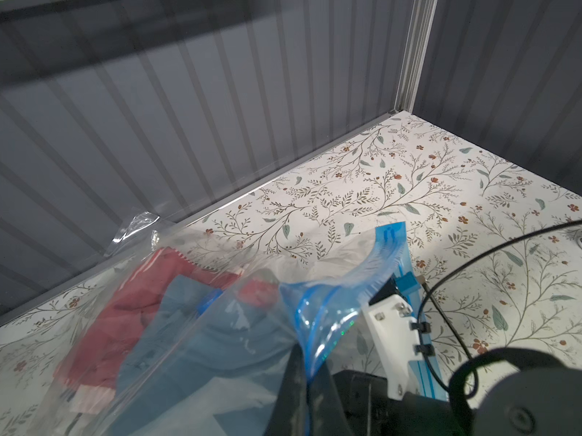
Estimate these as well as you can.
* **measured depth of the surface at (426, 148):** 55.2 centimetres
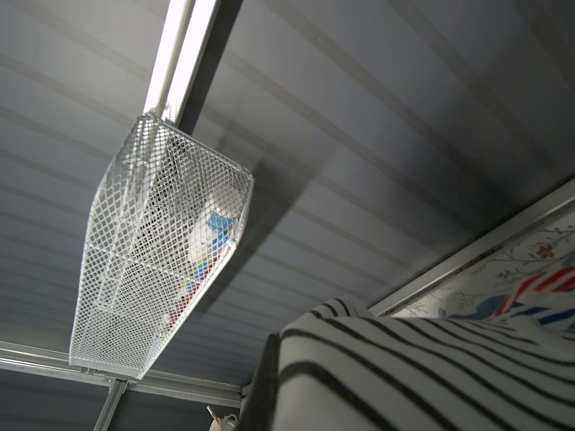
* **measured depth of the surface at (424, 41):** 21.8 centimetres
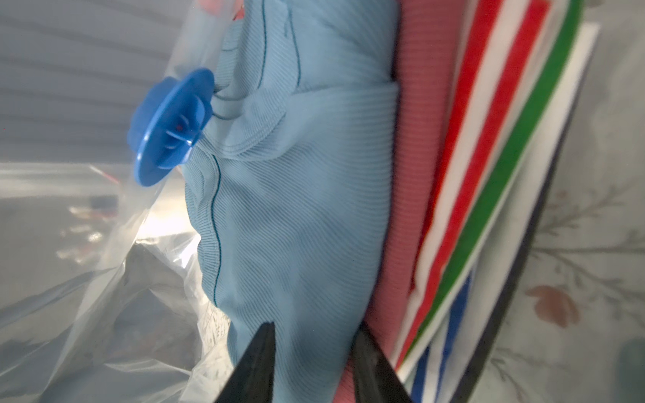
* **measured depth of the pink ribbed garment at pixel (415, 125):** 7.4 centimetres
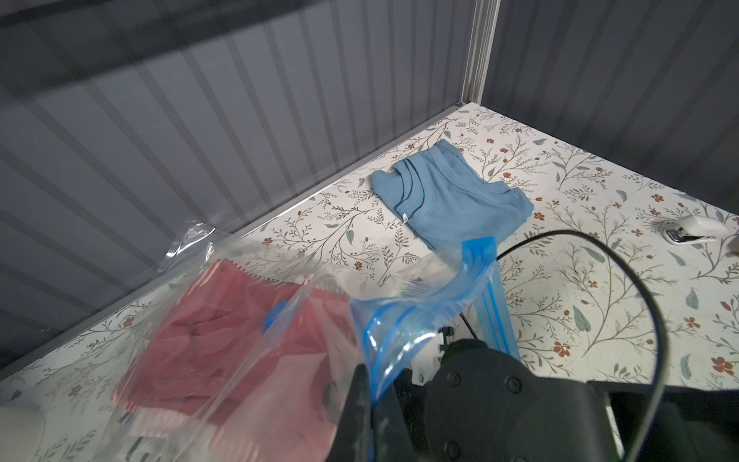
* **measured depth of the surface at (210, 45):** 35.0 centimetres
